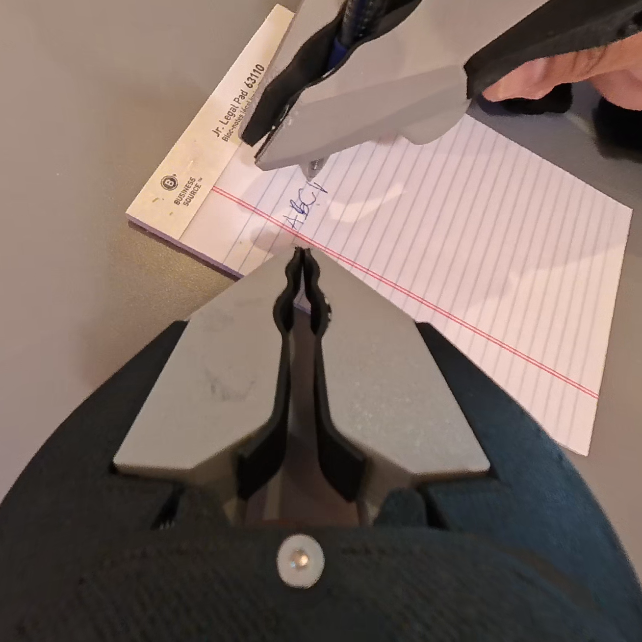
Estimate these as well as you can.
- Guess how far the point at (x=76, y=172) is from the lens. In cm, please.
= 14.2
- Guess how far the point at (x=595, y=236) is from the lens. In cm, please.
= 19.9
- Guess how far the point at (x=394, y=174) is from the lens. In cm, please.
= 17.6
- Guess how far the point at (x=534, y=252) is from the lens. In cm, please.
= 18.7
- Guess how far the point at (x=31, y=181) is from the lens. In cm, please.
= 13.7
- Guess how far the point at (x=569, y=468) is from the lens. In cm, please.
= 6.9
